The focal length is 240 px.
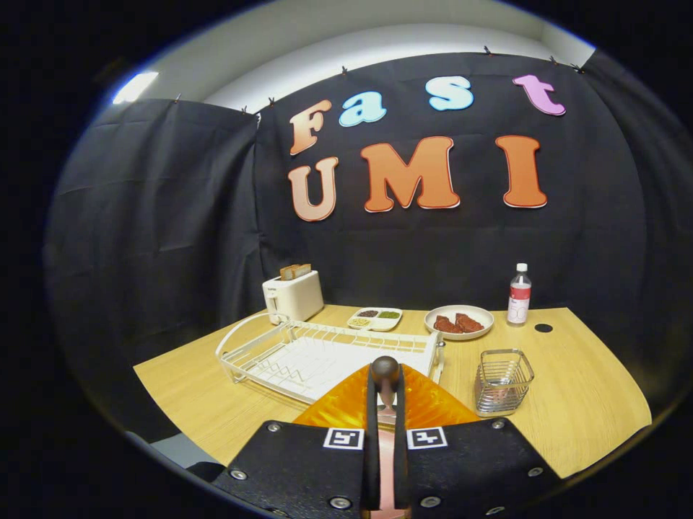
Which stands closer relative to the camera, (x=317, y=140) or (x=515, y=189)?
(x=515, y=189)

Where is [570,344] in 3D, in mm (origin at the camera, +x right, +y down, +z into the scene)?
(487, 218, 310)

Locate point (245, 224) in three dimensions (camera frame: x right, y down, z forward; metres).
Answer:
(-0.513, -0.202, 1.102)

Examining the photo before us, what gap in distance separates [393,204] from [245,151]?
0.921 metres

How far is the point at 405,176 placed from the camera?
2.503 feet

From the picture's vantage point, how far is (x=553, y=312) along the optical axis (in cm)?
47.6

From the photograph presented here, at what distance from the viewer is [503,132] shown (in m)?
0.557

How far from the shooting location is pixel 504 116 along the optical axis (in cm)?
53.8

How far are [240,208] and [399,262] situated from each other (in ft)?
2.740

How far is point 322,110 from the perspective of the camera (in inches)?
35.67

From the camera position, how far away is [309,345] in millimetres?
539

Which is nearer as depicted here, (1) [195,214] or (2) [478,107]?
(2) [478,107]

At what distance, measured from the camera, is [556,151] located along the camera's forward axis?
46.6 centimetres

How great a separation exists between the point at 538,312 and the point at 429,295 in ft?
1.254

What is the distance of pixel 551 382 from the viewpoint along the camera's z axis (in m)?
0.234

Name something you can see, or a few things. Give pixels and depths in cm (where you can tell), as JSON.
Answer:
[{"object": "toaster", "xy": [291, 295], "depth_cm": 67.2}, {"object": "divided tray", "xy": [375, 318], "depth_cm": 67.6}, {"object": "spoon", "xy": [385, 389]}, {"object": "orange plate", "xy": [342, 407], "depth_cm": 9.0}, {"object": "bottle", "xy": [519, 294], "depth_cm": 46.5}, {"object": "wooden table", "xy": [586, 389]}]

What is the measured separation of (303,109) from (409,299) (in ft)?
3.775

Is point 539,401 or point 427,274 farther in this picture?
point 427,274
